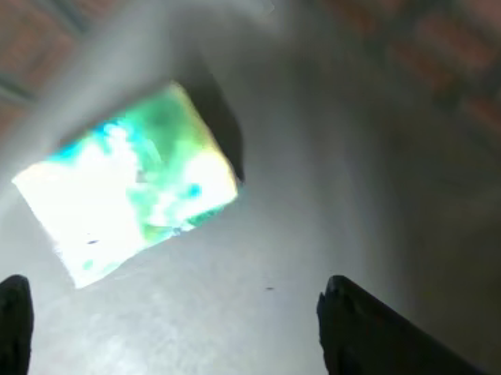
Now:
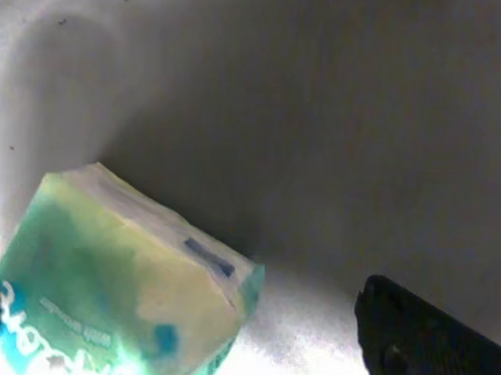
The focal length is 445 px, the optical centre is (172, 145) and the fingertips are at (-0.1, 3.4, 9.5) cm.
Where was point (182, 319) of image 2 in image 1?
[205, 184]
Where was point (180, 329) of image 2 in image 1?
[202, 188]
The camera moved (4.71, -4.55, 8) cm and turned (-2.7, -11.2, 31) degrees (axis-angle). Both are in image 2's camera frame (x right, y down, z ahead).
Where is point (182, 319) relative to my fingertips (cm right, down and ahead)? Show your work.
Match in image 1: (205, 184)
Lens distortion: small
With the camera's turn undone = (205, 184) rotated by (2.7, 11.2, -31) degrees = (301, 118)
Shift in y = 118 − 319 = -201 px
Pixels from centre = 118 − 145 = -27 px
Depth = (focal length × move down − pixels from centre × move ahead) / shift = (445 × (-4.55) − (-27) × 8) / (-201) = (-2024.75 − (-216)) / (-201) = -1808.75 / (-201) = 9.0 cm
Right of the camera = (x − centre x) × depth / focal length = (182 − 172) × 9.0 / 445 = 0.2 cm
Down from the camera = (y − centre y) × depth / focal length = (319 − 145) × 9.0 / 445 = 3.5 cm
From the fingertips = (right, down, depth) − fingertips = (0.2, 3.5, 9.0) − (-0.1, 3.4, 9.5) = (0.3, 0.1, -0.5) cm
Would closing now pinch that exact spot? yes
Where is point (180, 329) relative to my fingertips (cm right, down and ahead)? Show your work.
Match in image 1: (202, 188)
Lens distortion: small
With the camera's turn undone = (202, 188) rotated by (2.7, 11.2, -31) degrees = (300, 123)
Shift in y = 123 − 329 = -206 px
Pixels from centre = 123 − 145 = -22 px
Depth = (focal length × move down − pixels from centre × move ahead) / shift = (445 × (-4.55) − (-22) × 8) / (-206) = (-2024.75 − (-176)) / (-206) = -1848.75 / (-206) = 9.0 cm
Right of the camera = (x − centre x) × depth / focal length = (180 − 172) × 9.0 / 445 = 0.2 cm
Down from the camera = (y − centre y) × depth / focal length = (329 − 145) × 9.0 / 445 = 3.7 cm
From the fingertips = (right, down, depth) − fingertips = (0.2, 3.7, 9.0) − (-0.1, 3.4, 9.5) = (0.3, 0.3, -0.5) cm
Would closing now pinch that exact spot? yes
